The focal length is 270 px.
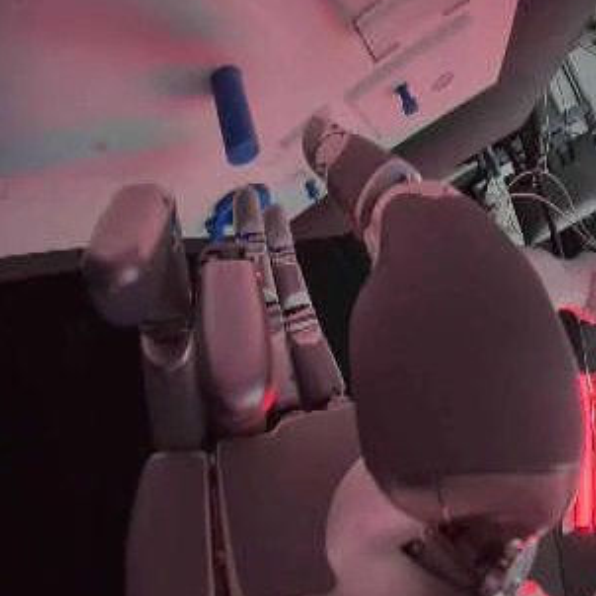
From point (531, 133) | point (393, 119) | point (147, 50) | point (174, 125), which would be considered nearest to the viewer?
point (147, 50)

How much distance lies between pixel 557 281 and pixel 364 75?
402 millimetres

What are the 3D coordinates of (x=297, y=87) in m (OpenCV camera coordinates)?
(-0.005, -0.110, 0.153)

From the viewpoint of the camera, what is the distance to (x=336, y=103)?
181 mm

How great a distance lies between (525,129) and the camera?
1.616ft

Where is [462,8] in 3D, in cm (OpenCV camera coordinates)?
(10.6, -15.8, 11.0)

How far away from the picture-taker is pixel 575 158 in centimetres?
84.6

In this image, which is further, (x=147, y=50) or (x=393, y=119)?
(x=393, y=119)

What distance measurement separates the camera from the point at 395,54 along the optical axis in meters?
0.141

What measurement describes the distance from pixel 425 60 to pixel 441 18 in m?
0.036

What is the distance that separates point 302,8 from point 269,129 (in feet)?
0.289

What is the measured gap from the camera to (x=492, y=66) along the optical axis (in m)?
0.185

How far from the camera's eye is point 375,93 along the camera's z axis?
0.181 metres

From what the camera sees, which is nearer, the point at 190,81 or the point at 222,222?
the point at 190,81

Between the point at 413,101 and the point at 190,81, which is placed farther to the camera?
the point at 413,101

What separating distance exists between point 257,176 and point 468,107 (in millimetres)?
298

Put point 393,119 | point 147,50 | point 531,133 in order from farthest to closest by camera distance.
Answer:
1. point 531,133
2. point 393,119
3. point 147,50

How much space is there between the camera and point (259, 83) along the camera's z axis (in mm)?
139

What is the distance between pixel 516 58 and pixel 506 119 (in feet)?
0.879

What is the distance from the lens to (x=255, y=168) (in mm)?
228

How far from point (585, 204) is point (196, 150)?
5.919 ft

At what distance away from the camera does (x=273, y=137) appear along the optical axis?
0.196 m

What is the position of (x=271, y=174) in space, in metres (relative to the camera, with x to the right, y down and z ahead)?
(-0.028, -0.096, 0.251)
